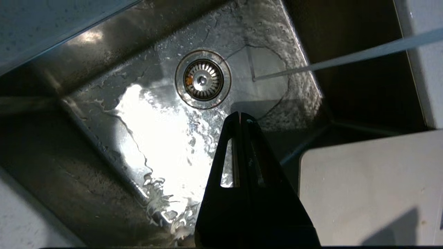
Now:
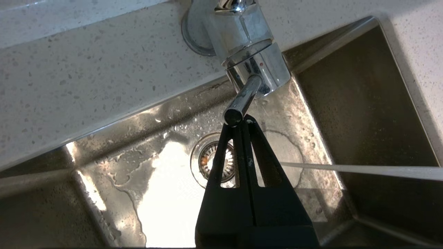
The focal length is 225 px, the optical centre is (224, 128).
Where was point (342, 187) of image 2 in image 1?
[321, 96]
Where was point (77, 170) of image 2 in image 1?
[63, 99]
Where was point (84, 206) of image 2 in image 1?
[79, 132]
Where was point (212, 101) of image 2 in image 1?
[189, 15]
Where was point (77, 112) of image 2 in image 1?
[46, 14]
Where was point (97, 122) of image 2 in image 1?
[72, 24]
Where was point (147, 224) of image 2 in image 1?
[143, 144]
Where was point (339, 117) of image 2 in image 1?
[320, 23]
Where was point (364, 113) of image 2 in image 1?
[345, 14]
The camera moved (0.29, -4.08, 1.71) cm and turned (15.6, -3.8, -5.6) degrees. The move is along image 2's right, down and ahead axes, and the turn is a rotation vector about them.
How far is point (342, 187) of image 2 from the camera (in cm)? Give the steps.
Same point in image 1: (321, 96)
Lens distortion: small
With the camera's turn undone = (321, 96) rotated by (-15.6, 3.8, 5.6) degrees = (339, 168)
Shift in y = 168 - 187 = -19 px
Pixels from centre = 168 - 128 = 40 px
Depth = (focal length × move down - pixels from centre × move ahead) / shift = (225 × (-4.08) - 40 × 1.71) / (-19) = (-918 - 68.4) / (-19) = -986.4 / (-19) = 51.9 cm
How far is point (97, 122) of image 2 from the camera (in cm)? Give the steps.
Same point in image 1: (72, 24)
Lens distortion: small
With the camera's turn undone = (72, 24) rotated by (-15.6, 3.8, 5.6) degrees = (111, 82)
Shift in y = 82 - 122 = -40 px
Pixels from centre = 82 - 128 = -46 px
Depth = (focal length × move down - pixels from centre × move ahead) / shift = (225 × (-4.08) - (-46) × 1.71) / (-40) = (-918 - (-78.66)) / (-40) = -839.34 / (-40) = 21.0 cm
